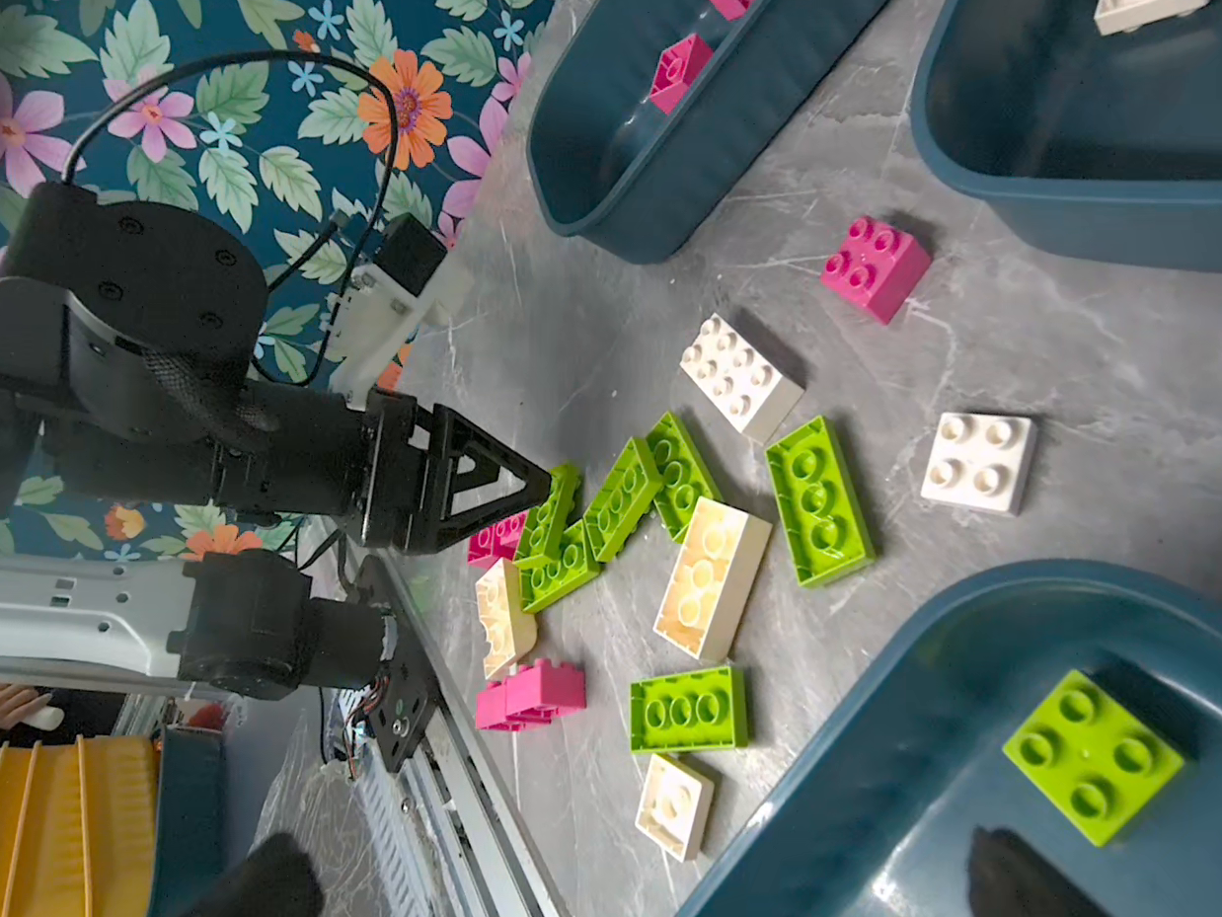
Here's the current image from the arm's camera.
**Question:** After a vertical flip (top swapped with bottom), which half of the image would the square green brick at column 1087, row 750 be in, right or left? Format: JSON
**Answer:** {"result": "right"}

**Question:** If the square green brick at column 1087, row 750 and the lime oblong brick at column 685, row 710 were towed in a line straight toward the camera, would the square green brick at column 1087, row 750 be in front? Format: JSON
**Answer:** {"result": "yes"}

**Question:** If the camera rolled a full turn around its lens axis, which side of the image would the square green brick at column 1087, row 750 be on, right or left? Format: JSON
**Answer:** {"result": "right"}

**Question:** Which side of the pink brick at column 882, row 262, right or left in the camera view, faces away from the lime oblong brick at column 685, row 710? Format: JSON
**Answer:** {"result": "right"}

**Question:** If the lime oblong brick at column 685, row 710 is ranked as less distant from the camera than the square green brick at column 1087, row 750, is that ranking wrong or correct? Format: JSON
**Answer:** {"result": "wrong"}

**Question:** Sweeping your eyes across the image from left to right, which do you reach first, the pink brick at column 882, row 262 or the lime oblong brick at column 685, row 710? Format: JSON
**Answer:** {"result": "the lime oblong brick"}

